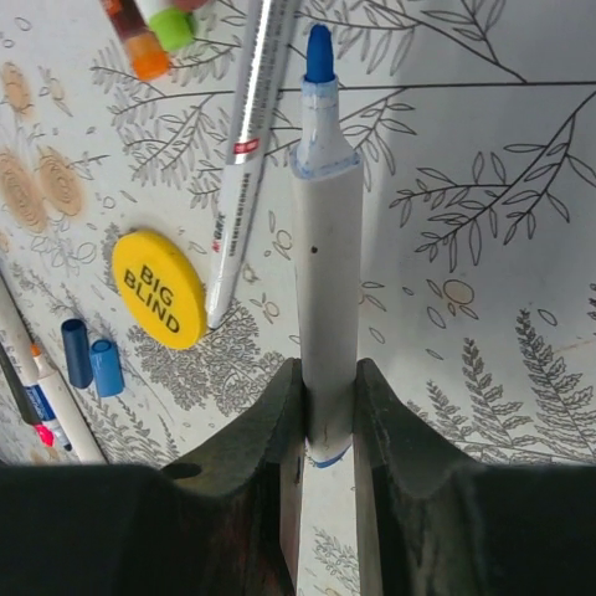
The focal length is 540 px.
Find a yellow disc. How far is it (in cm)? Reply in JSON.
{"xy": [158, 282], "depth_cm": 20.4}
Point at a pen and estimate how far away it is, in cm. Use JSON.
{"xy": [325, 160], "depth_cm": 9.1}
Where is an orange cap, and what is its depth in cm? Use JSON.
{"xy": [150, 61], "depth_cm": 15.3}
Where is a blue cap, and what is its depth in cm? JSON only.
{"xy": [102, 350], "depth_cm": 26.2}
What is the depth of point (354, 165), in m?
0.092
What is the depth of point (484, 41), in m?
0.105
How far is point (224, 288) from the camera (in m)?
0.181
